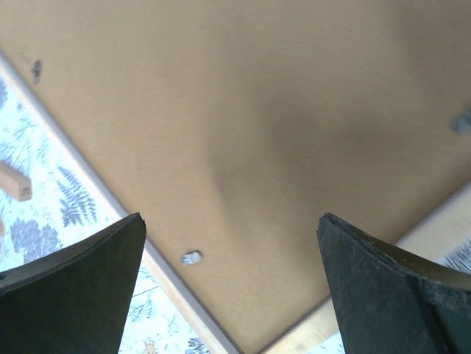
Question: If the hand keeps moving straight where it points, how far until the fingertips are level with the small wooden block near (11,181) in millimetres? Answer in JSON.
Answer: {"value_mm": 155}

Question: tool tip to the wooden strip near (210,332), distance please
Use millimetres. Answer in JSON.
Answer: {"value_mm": 127}

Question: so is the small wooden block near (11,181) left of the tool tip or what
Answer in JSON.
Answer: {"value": true}

